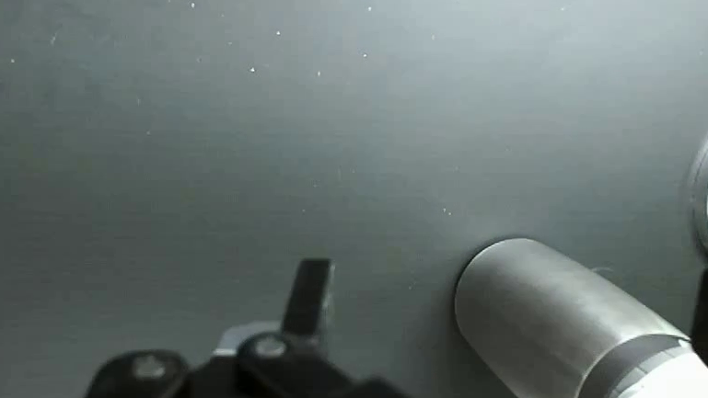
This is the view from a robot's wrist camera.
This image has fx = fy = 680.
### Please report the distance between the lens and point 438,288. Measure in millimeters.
499

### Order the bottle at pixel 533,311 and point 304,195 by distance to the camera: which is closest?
bottle at pixel 533,311

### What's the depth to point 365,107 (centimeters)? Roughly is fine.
47

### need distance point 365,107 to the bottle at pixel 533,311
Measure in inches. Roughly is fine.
7

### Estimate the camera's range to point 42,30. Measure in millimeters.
443

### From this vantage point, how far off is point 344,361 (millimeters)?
499

